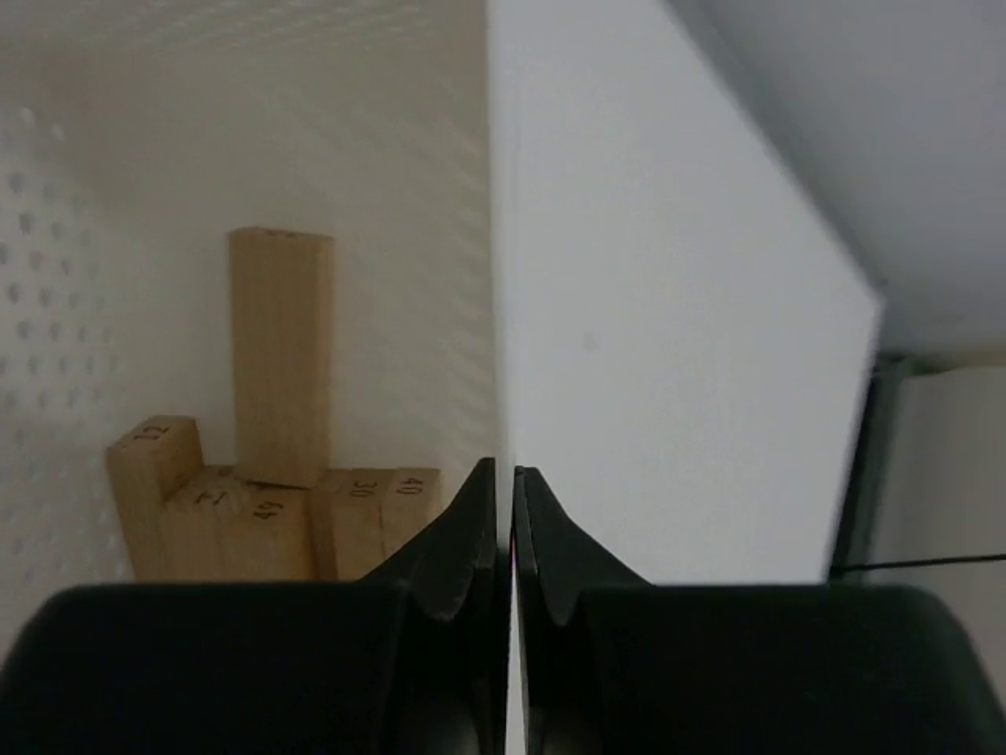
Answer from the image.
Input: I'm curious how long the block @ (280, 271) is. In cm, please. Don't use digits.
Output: Nine centimetres.
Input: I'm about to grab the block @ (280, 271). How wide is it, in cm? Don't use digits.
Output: Three centimetres.
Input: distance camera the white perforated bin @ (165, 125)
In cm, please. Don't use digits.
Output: Twenty centimetres.
